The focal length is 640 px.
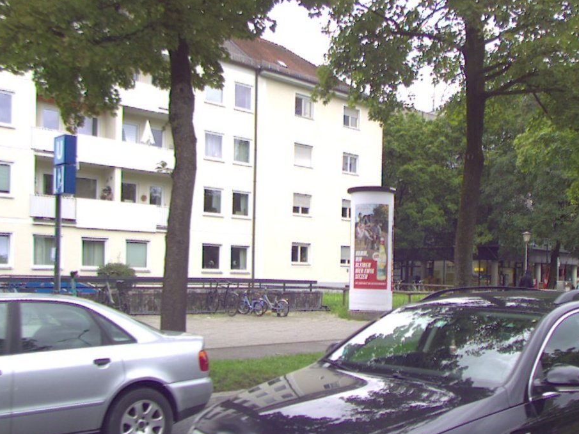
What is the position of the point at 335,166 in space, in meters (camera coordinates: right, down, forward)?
(2.96, -3.06, 40.73)

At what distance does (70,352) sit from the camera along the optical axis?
5.03 m

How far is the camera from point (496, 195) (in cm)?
4555

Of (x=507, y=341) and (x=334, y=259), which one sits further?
(x=334, y=259)

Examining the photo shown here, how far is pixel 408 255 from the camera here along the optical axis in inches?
2289

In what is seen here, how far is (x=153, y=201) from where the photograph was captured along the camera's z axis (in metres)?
35.7

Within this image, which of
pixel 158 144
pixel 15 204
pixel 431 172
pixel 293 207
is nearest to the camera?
pixel 15 204

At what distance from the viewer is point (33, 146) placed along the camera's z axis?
2837 cm

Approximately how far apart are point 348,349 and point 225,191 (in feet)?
102

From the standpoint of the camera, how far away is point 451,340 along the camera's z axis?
5.08 m

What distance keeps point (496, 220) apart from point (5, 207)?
1316 inches

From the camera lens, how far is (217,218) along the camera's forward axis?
113 ft

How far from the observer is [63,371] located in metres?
4.95

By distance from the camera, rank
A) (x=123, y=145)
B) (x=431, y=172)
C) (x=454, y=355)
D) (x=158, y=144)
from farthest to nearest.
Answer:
(x=431, y=172) → (x=158, y=144) → (x=123, y=145) → (x=454, y=355)

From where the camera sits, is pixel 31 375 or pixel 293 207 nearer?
pixel 31 375

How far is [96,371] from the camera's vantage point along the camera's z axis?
16.7ft

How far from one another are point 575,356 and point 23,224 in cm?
2728

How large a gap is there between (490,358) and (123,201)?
1093 inches

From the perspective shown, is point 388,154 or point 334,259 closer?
point 334,259

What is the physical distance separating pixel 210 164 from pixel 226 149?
1.37 m

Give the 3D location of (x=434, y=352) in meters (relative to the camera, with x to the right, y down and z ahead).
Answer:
(1.18, 1.06, 5.07)

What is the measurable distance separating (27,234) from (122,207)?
4656mm

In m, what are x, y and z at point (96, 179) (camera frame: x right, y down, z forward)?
(-9.44, -1.75, 31.65)
